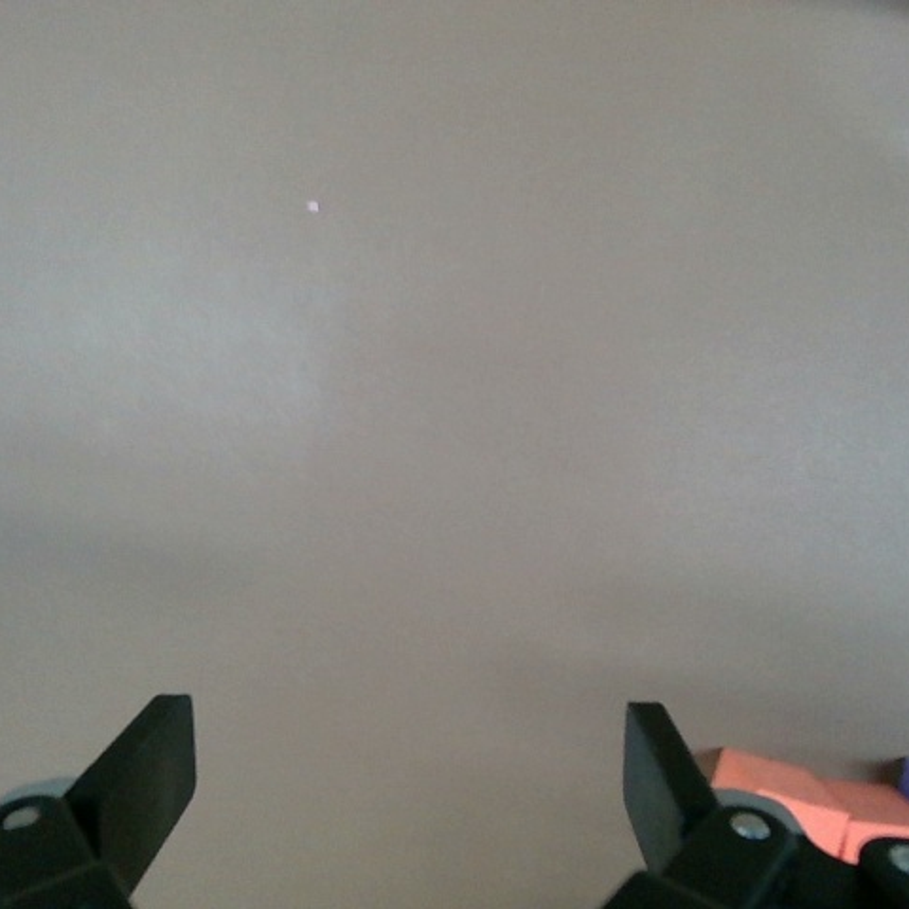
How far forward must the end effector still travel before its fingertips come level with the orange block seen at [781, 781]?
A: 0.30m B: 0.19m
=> A
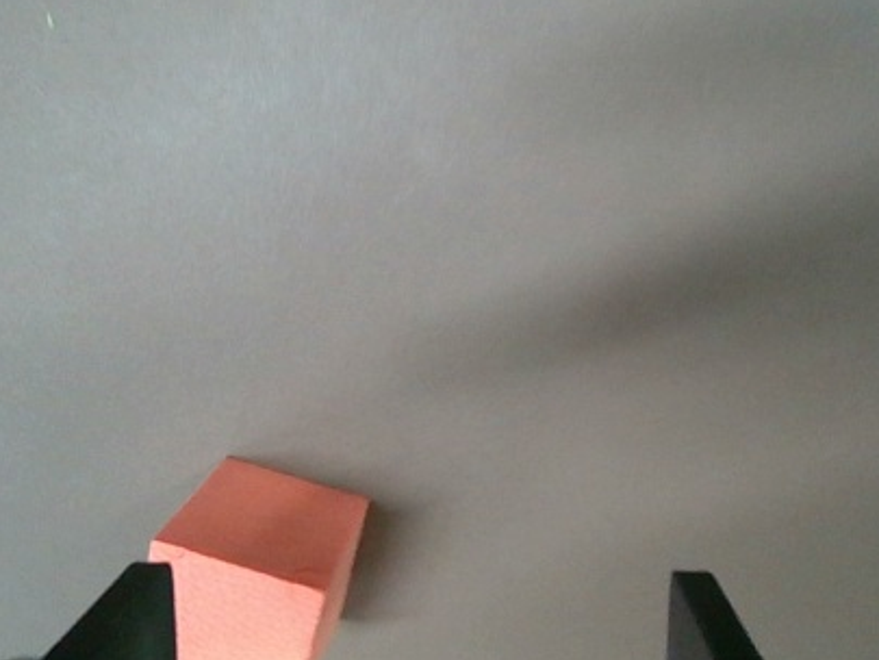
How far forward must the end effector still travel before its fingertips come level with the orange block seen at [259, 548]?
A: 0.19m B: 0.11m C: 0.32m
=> B
